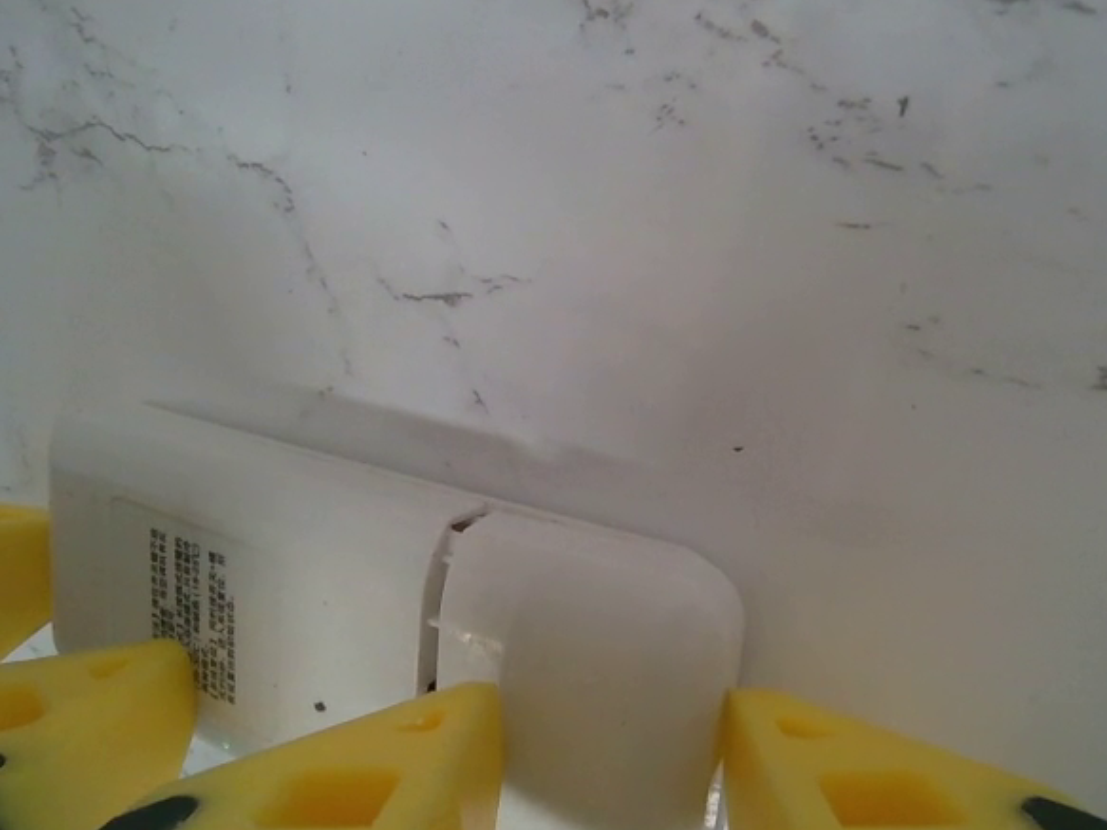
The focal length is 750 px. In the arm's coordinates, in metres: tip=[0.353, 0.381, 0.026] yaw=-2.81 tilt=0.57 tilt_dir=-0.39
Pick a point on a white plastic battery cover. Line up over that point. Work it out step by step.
White plastic battery cover: pixel (310, 572)
Where the gripper would land: (612, 724)
Gap right in the picture ≈ -0.044 m
Gap up in the picture ≈ 0.015 m
Picture right, in the arm's axes = (cos(yaw), sin(yaw)) = (cos(-2.81), sin(-2.81)) = (-0.946, -0.326)
Picture up, in the arm's axes = (-sin(yaw), cos(yaw)) = (0.326, -0.946)
Move = gap right × picture right + gap up × picture up = -0.044 × (-0.946, -0.326) + 0.015 × (0.326, -0.946) = (0.047, 0.000) m
Goal = tip + move = (0.353, 0.381) + (0.047, 0.000) = (0.400, 0.381) m
Length of the move = √(0.047² + 0.000²) = 0.047 m
Lined up before moving (within 0.02 m)? 0.047 ≥ 0.02, so no
